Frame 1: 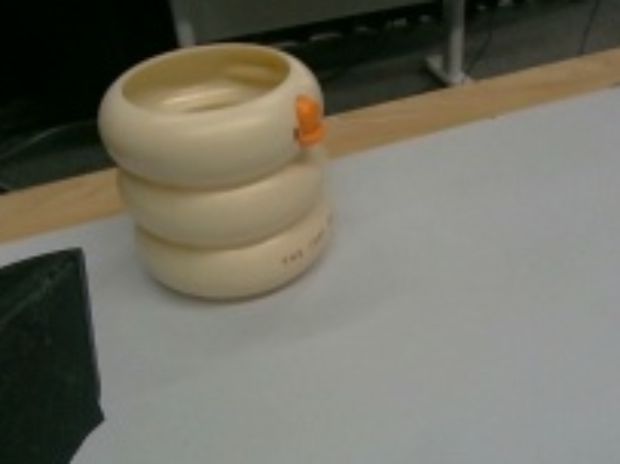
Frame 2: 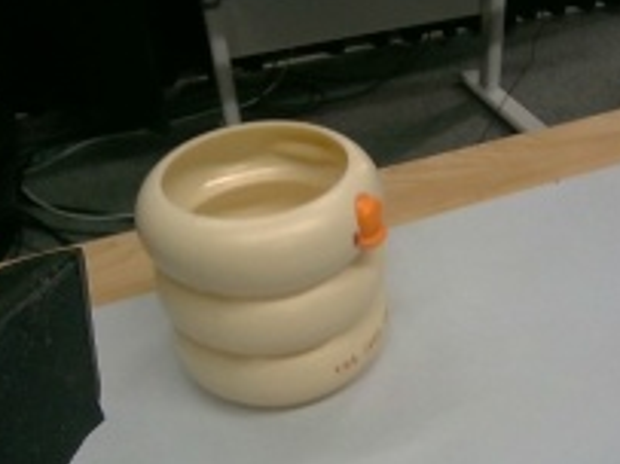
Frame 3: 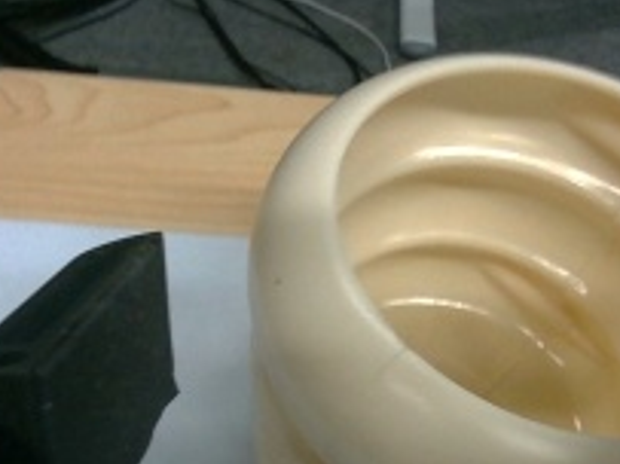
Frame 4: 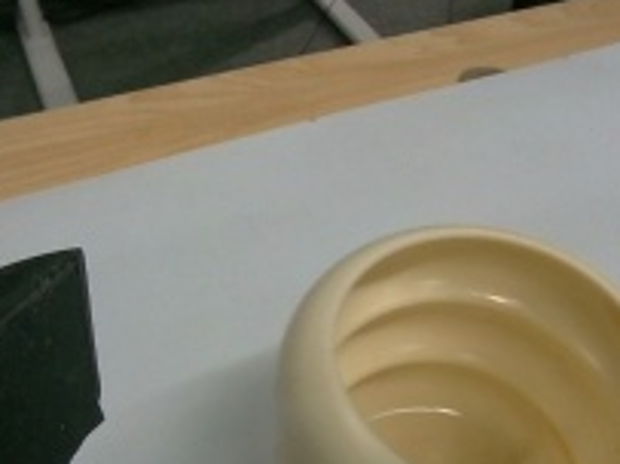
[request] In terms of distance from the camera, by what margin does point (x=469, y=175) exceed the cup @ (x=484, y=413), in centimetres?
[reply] 12.3 cm.
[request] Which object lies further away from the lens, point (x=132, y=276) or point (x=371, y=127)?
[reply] Point (x=371, y=127).
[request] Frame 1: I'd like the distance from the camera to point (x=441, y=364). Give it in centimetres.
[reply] 28.7 cm.
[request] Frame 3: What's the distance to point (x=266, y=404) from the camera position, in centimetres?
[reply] 12.7 cm.
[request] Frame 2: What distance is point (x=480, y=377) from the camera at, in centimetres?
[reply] 30.0 cm.
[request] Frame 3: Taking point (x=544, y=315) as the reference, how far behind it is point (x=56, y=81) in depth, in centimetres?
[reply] 12.0 cm.
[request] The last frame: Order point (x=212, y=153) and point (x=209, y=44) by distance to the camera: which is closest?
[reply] Point (x=212, y=153).
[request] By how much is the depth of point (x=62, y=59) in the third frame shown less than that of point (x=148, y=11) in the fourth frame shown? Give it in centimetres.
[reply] 54.9 cm.
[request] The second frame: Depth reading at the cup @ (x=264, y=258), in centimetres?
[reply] 24.9 cm.
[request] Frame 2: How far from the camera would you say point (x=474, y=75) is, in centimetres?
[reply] 197.3 cm.
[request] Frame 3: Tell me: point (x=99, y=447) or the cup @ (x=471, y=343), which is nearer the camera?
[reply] Point (x=99, y=447).
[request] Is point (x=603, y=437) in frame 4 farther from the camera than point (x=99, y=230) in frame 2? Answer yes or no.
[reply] No.
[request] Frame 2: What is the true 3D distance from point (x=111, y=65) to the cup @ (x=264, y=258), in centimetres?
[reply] 155.4 cm.
